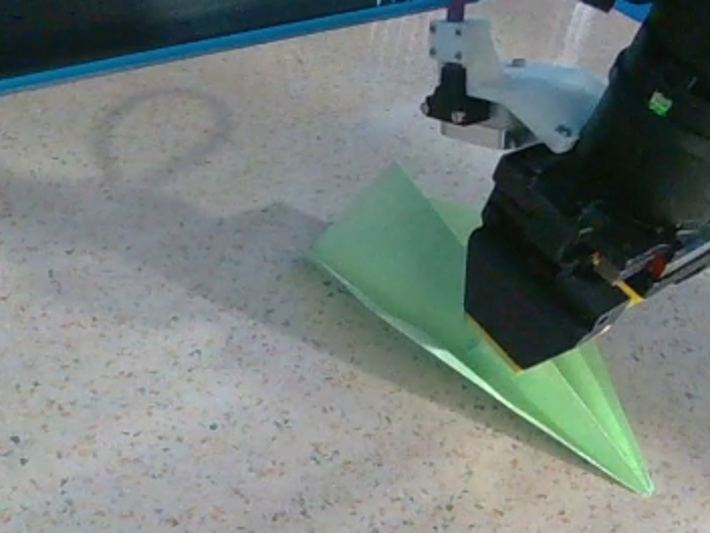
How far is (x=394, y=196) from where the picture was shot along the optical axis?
396mm

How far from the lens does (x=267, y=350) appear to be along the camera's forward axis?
37.5 centimetres

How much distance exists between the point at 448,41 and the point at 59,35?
361 millimetres

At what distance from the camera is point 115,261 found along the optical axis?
410 millimetres

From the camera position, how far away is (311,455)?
1.088ft

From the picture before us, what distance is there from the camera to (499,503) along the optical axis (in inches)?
12.77

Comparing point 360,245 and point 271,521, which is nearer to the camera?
point 271,521

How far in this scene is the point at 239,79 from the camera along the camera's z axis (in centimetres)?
57.8

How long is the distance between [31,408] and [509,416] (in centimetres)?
21.1

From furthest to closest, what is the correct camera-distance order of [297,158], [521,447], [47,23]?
[47,23] > [297,158] > [521,447]

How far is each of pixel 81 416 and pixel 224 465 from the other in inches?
2.58

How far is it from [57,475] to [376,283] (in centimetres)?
17.1

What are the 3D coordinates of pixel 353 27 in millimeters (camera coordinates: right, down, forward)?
(-1, -202, 675)

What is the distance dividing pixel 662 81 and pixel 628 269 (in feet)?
0.201

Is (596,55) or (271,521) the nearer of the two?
(271,521)

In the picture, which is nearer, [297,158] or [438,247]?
[438,247]

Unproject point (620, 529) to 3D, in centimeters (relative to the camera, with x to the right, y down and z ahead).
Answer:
(11.1, 11.0, 32.1)

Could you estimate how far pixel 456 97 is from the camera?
326 millimetres

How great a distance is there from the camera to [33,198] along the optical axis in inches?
17.35

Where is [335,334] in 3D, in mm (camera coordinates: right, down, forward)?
(-9, 34, 390)

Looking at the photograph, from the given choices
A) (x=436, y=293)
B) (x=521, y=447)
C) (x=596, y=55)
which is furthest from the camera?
(x=596, y=55)

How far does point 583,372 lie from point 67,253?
10.49 inches

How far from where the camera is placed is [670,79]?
0.243 metres
